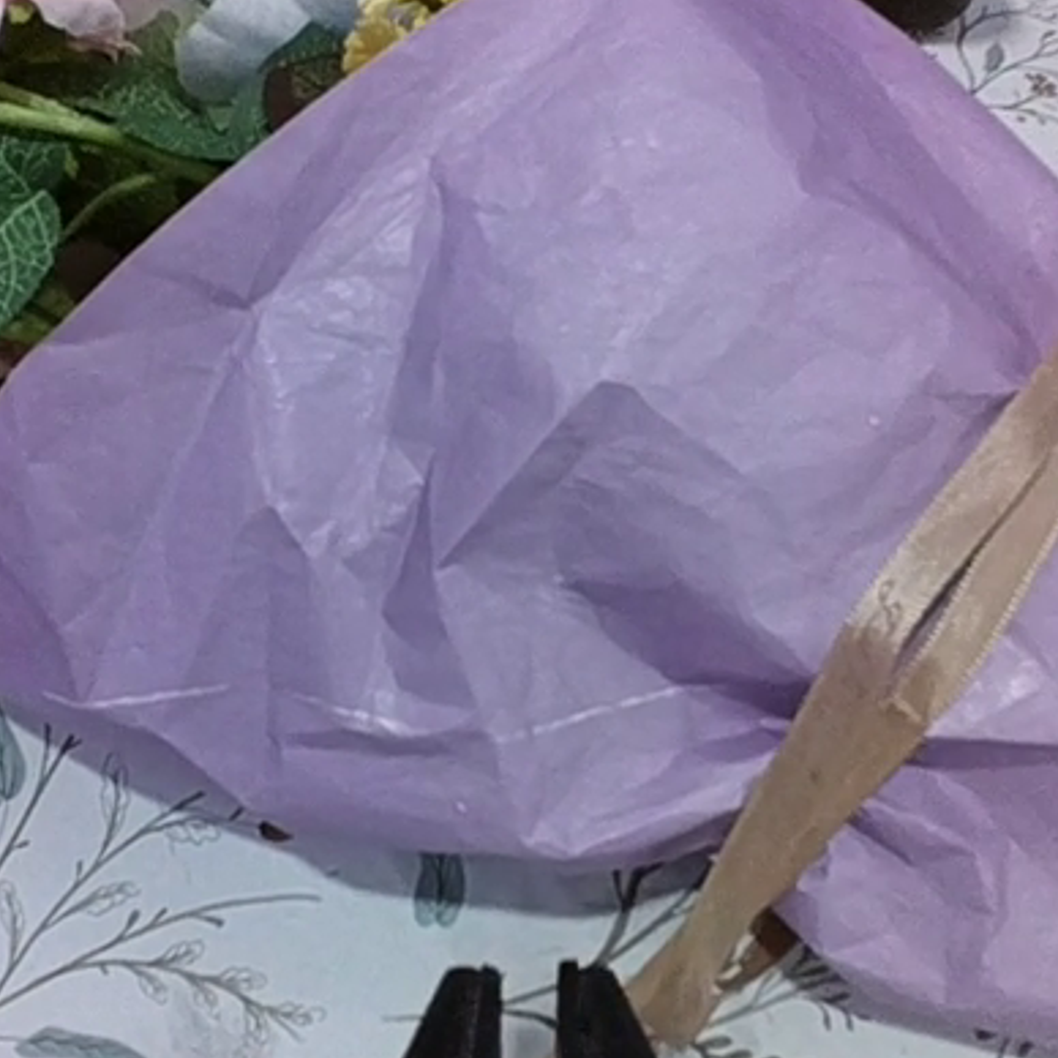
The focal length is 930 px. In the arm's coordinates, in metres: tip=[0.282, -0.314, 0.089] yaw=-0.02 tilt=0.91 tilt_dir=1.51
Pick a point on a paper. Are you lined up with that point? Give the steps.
Paper: pixel (454, 500)
Going straight down, the gripper lands at: (506, 982)
Error right in the image ≈ -0.010 m
Error up in the image ≈ 0.066 m
Image right, in the arm's axes = (cos(yaw), sin(yaw)) = (cos(-0.02), sin(-0.02)) = (1.000, -0.020)
Image up, in the arm's axes = (-sin(yaw), cos(yaw)) = (0.020, 1.000)
Move = error right × image right + error up × image up = -0.010 × (1.000, -0.020) + 0.066 × (0.020, 1.000) = (-0.009, 0.066) m
New position = tip + move = (0.282, -0.314) + (-0.009, 0.066) = (0.273, -0.248) m
Length of the move = √((-0.009)² + 0.066²) = 0.067 m
Lined up (within 0.02 m)? 0.067 ≥ 0.02, so no
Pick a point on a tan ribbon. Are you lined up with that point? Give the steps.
Tan ribbon: pixel (944, 598)
Going straight down, the gripper lands at: (506, 982)
Error right in the image ≈ 0.063 m
Error up in the image ≈ 0.053 m
Image right, in the arm's axes = (cos(yaw), sin(yaw)) = (cos(-0.02), sin(-0.02)) = (1.000, -0.020)
Image up, in the arm's axes = (-sin(yaw), cos(yaw)) = (0.020, 1.000)
Move = error right × image right + error up × image up = 0.063 × (1.000, -0.020) + 0.053 × (0.020, 1.000) = (0.064, 0.052) m
New position = tip + move = (0.282, -0.314) + (0.064, 0.052) = (0.346, -0.262) m
Length of the move = √(0.064² + 0.052²) = 0.082 m
Lined up (within 0.02 m)? 0.082 ≥ 0.02, so no
